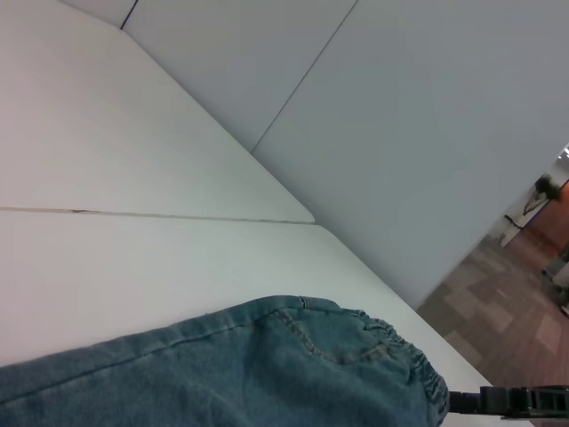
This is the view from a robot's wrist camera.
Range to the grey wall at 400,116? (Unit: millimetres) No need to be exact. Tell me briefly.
About 844 mm.
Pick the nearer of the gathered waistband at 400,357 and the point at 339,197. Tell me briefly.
That's the gathered waistband at 400,357.
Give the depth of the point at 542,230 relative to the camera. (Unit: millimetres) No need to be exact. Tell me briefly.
I'd say 6925 mm.
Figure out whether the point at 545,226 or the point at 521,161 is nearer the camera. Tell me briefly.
It's the point at 521,161.
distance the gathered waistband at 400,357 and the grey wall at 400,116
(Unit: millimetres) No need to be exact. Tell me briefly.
About 489 mm apart.
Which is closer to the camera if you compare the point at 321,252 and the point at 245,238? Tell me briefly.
Looks like the point at 245,238.
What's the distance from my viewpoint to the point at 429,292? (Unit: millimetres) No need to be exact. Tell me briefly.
Estimated at 822 mm.
